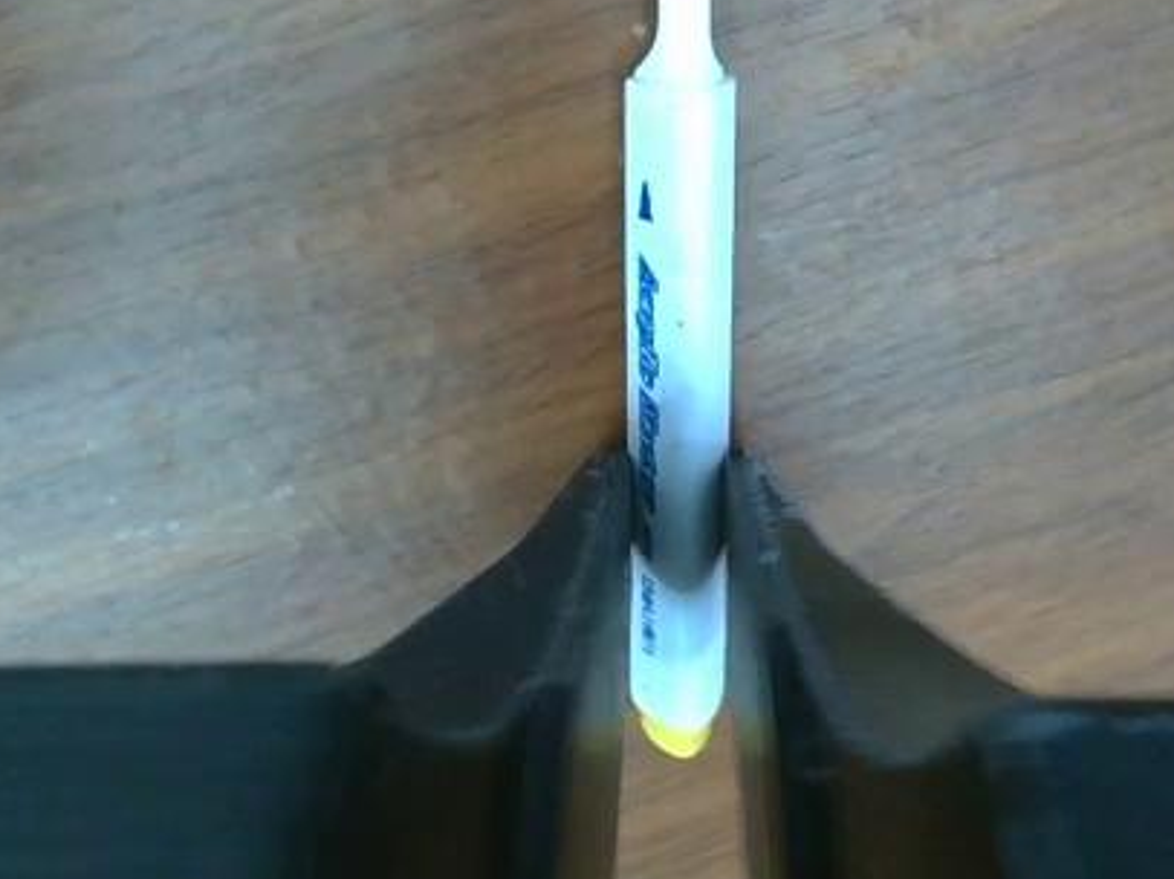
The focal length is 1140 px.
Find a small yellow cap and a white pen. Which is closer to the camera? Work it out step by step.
Small yellow cap: pixel (669, 741), depth: about 16.2 cm
White pen: pixel (680, 93), depth: about 12.7 cm
Depths: 12.7 < 16.2
Closer to the camera: white pen
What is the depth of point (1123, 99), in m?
0.141
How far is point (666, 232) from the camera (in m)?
0.133
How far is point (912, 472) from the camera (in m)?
0.157
